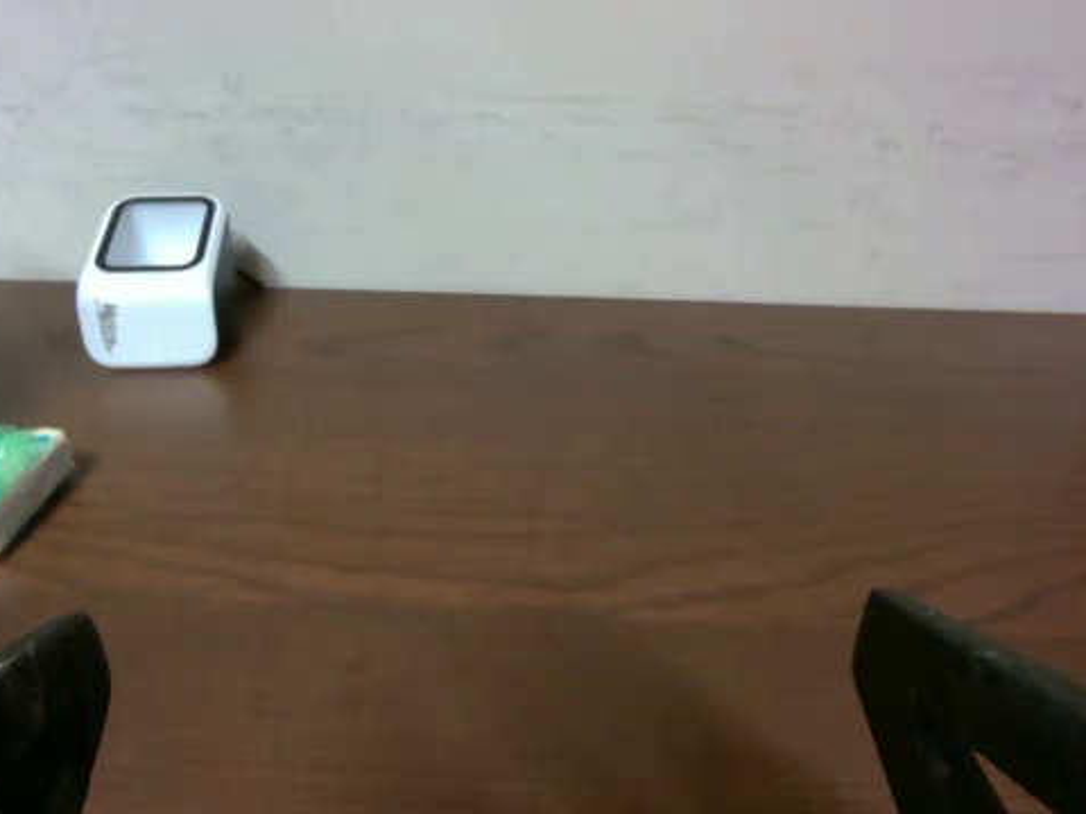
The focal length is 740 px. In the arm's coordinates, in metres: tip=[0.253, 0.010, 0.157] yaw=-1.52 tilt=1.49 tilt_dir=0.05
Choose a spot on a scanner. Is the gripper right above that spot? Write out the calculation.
Scanner: at (157, 276)
Where the gripper would land: below the picture
Error right in the picture ~ -0.202 m
Error up in the picture ~ 0.382 m
Picture right, in the arm's axes = (cos(yaw), sin(yaw)) = (cos(-1.52), sin(-1.52)) = (0.051, -0.999)
Picture up, in the arm's axes = (-sin(yaw), cos(yaw)) = (0.999, 0.051)
Move = error right * picture right + error up * picture up = -0.202 * (0.051, -0.999) + 0.382 * (0.999, 0.051) = (0.371, 0.221) m
Target = tip + move = (0.253, 0.010) + (0.371, 0.221) = (0.624, 0.231) m
Distance to move = sqrt(0.371**2 + 0.221**2) = 0.432 m
Lined up (within 0.02 m)? 0.432 >= 0.02, so no
